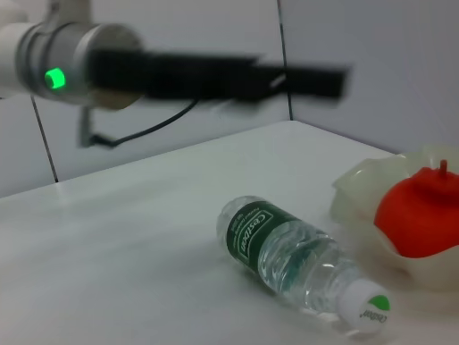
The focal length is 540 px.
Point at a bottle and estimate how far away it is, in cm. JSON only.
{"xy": [299, 261], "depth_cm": 39.1}
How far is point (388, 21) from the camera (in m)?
0.612
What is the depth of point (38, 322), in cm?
46.5
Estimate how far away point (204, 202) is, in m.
0.647
